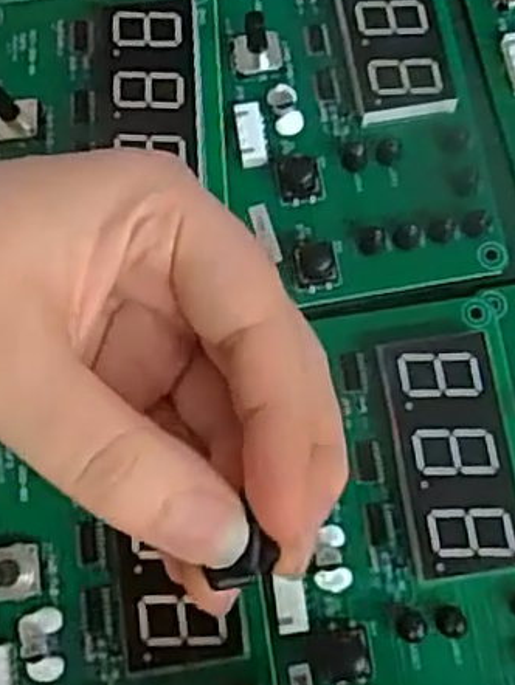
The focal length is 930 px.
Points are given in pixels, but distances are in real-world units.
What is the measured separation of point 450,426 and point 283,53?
121mm

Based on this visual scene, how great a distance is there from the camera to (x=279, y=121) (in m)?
0.269

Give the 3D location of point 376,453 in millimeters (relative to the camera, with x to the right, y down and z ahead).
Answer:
(32, 29, 249)

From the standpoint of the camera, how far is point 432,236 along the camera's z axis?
262mm

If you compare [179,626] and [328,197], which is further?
[328,197]

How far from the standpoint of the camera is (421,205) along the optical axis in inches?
10.35

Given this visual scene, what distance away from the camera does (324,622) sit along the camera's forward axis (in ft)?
0.795

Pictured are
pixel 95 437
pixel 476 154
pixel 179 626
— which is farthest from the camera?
pixel 476 154

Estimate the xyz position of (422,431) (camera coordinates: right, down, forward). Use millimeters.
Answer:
(43, 23, 241)

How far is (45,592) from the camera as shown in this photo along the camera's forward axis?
0.795ft

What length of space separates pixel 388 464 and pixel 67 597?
8.8 cm

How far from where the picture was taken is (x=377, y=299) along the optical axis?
10.24 inches

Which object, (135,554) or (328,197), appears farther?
(328,197)

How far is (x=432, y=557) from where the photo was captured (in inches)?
9.27

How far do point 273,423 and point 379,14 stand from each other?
0.149m

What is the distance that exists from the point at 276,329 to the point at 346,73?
0.120 meters

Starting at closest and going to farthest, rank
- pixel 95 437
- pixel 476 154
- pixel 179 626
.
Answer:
pixel 95 437 < pixel 179 626 < pixel 476 154

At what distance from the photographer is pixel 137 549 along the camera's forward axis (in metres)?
0.236

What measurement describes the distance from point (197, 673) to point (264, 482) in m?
0.086

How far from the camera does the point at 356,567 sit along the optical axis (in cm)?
24.4

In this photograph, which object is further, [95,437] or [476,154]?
[476,154]

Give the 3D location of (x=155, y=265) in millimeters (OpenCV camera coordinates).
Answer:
(-21, -16, 192)

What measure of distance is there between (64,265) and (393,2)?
0.470ft
